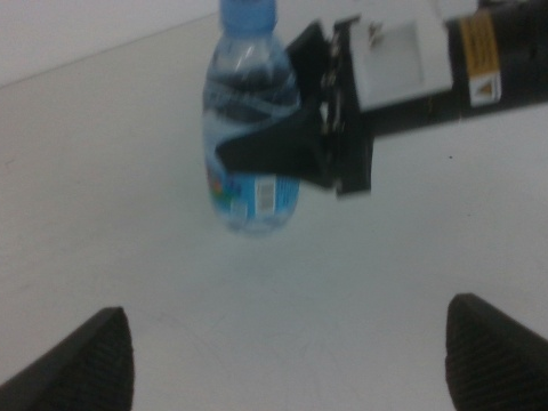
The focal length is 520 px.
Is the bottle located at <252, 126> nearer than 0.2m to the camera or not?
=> Nope
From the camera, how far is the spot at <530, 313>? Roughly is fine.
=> 0.37m
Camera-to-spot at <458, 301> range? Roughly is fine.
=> 0.11m
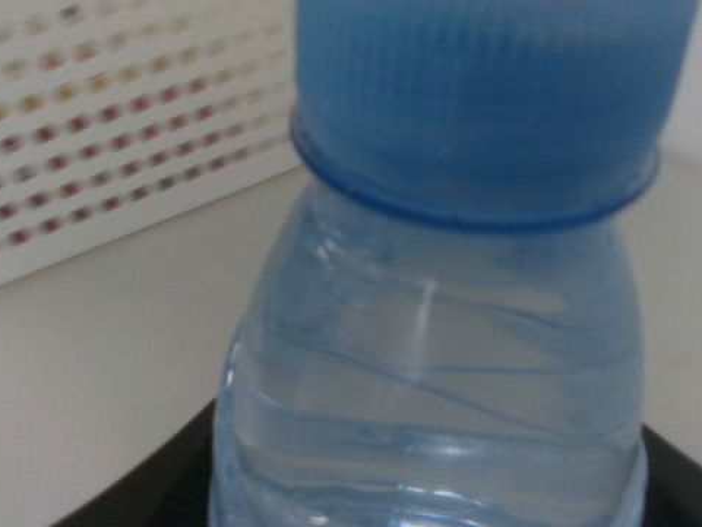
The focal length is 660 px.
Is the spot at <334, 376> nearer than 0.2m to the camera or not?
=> Nope
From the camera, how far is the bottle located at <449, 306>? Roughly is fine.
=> 0.32m
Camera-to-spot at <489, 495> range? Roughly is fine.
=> 0.23m
